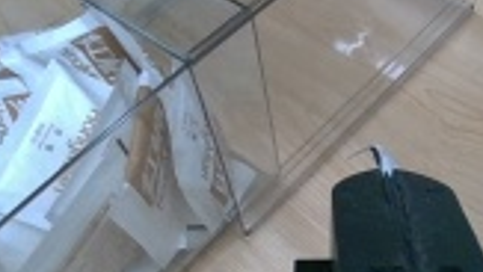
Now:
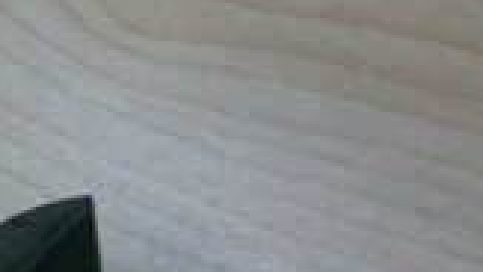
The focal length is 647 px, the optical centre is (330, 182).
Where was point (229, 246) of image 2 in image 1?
out of view
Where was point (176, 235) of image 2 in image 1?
out of view
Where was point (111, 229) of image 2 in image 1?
out of view
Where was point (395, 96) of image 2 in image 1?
out of view
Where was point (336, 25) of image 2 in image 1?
out of view
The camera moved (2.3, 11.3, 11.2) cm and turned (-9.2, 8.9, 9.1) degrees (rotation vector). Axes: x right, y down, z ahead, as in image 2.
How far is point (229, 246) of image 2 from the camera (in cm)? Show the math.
Same point in image 1: out of view, so can't triangulate
Estimated depth: about 10.6 cm
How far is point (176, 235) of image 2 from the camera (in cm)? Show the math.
Same point in image 1: out of view, so can't triangulate
Estimated depth: about 10.7 cm
